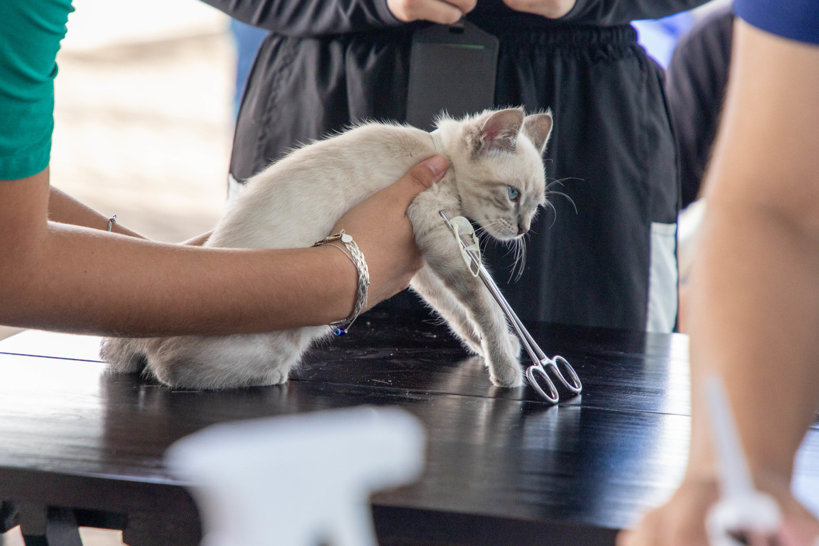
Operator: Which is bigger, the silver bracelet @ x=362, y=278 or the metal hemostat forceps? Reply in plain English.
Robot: Of the metal hemostat forceps and the silver bracelet @ x=362, y=278, the object with the longer maximum extent is the metal hemostat forceps.
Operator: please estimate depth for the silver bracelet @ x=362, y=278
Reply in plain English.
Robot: The range from the camera to the silver bracelet @ x=362, y=278 is 693 mm.
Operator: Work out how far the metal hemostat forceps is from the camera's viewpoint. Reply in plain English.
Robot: In camera coordinates, the metal hemostat forceps has a depth of 675 mm.
